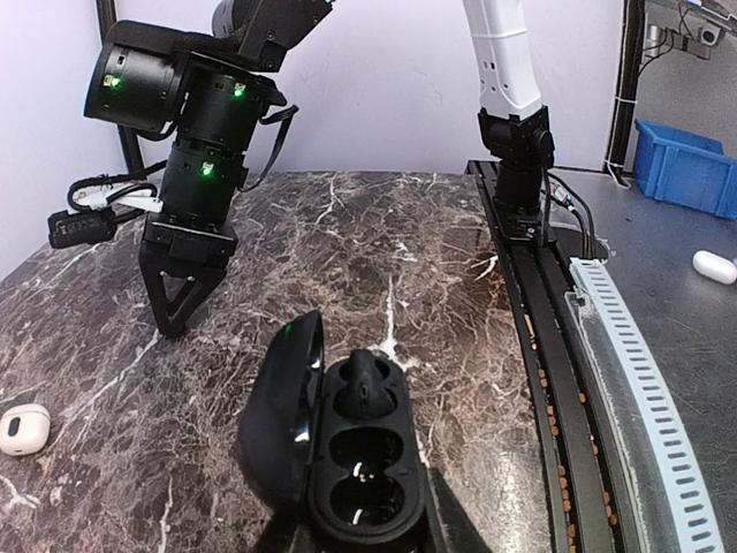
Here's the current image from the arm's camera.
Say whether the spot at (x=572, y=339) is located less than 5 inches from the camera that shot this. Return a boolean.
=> false
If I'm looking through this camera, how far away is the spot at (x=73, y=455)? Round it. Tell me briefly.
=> 9 inches, roughly.
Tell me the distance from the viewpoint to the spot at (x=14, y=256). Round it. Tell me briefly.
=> Its depth is about 19 inches.
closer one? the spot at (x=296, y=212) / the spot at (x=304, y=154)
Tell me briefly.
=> The spot at (x=296, y=212) is nearer the lens.
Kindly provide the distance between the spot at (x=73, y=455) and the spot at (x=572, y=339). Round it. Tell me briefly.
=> Close to 17 inches.
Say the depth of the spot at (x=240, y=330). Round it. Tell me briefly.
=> 14 inches.
